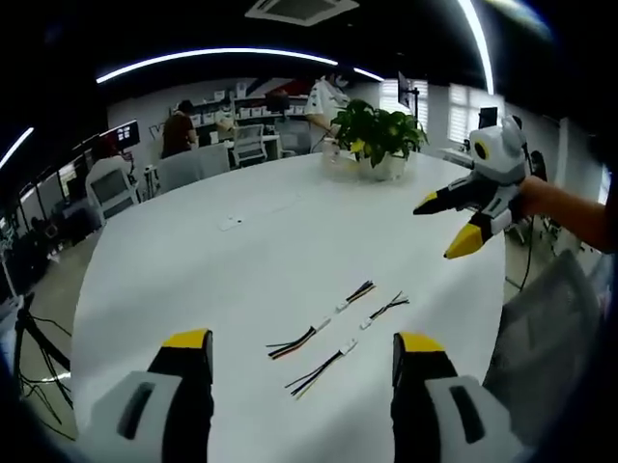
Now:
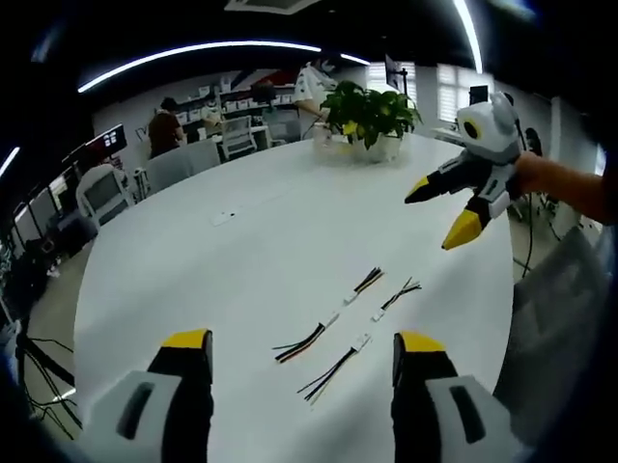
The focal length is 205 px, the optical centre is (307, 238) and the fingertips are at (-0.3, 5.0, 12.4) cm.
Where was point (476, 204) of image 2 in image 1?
[479, 219]
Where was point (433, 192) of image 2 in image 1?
[440, 206]
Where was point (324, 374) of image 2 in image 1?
[311, 373]
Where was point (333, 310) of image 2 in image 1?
[324, 316]
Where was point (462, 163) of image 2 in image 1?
[470, 182]
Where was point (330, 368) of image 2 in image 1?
[317, 368]
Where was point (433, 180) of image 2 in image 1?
[441, 196]
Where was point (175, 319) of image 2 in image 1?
[175, 316]
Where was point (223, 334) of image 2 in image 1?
[222, 331]
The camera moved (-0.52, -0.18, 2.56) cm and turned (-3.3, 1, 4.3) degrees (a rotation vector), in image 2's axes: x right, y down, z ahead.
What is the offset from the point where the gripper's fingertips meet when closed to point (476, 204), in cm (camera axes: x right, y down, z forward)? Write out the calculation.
Match in image 1: (479, 219)
Lens distortion: too large to triangulate
Estimated depth ≈ 16.1 cm
Right of the camera ≈ 18.1 cm
Down from the camera ≈ -3.8 cm
From the fingertips = (right, down, depth) - fingertips = (18.1, -3.8, 16.1) - (-0.3, 5.0, 12.4) = (18.4, -8.8, 3.7) cm
Would the fingertips close on that exact spot? no
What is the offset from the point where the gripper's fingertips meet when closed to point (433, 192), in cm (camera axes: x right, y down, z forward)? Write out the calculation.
Match in image 1: (440, 206)
Lens distortion: too large to triangulate
Estimated depth ≈ 23.8 cm
Right of the camera ≈ 17.3 cm
Down from the camera ≈ -6.4 cm
From the fingertips = (right, down, depth) - fingertips = (17.3, -6.4, 23.8) - (-0.3, 5.0, 12.4) = (17.6, -11.4, 11.4) cm
Would the fingertips close on that exact spot? no
